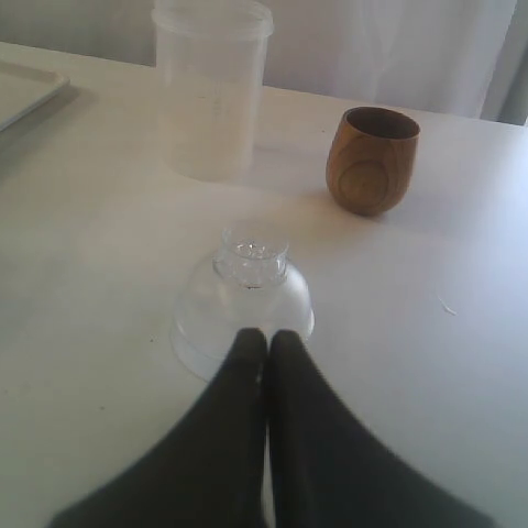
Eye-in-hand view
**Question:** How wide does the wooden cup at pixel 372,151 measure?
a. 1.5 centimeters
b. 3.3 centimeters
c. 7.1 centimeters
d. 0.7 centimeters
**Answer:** c

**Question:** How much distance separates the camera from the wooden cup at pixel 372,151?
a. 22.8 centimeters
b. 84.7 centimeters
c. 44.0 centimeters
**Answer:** c

